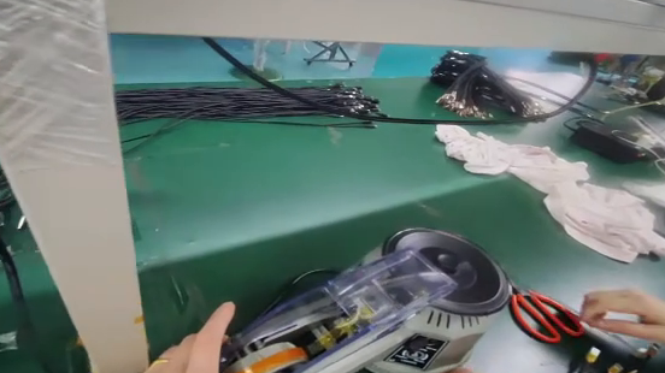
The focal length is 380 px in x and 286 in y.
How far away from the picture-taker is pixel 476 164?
2.847 feet

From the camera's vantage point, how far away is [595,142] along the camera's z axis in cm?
116.9

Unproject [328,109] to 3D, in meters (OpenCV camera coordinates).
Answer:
(-0.014, -0.262, 0.938)

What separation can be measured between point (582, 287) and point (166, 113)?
845mm

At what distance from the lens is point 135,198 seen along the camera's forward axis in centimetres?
53.5

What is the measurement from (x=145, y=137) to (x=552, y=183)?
846 mm

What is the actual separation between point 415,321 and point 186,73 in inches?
35.91

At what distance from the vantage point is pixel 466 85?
4.092 ft

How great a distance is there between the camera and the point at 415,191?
0.715m

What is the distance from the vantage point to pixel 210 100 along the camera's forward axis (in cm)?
82.9

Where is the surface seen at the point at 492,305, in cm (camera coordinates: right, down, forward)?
(14.0, 13.9, 36.9)

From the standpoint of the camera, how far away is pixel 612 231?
736 millimetres

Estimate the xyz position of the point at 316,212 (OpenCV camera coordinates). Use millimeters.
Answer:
(-28, 50, 599)

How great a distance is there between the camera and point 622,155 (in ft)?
3.693

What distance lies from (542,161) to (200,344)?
0.938 m

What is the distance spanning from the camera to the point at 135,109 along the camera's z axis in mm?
737

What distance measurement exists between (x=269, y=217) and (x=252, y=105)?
43.5cm
